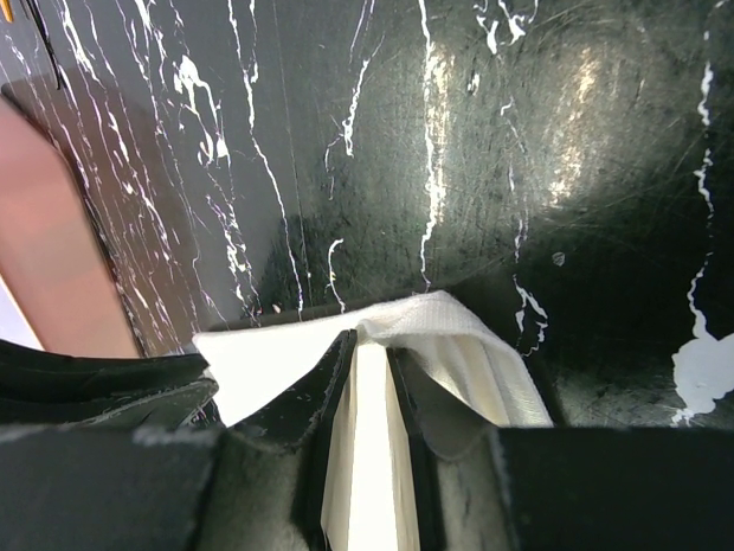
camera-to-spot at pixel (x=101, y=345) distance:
19.8 in.
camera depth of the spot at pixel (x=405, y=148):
4.6 in.
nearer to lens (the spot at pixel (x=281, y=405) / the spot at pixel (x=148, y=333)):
The spot at pixel (x=281, y=405).
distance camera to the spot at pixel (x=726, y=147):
2.7 in.
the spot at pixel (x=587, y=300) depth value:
3.8 in.
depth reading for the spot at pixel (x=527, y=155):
3.7 in.
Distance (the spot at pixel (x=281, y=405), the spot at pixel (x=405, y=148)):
2.7 in.
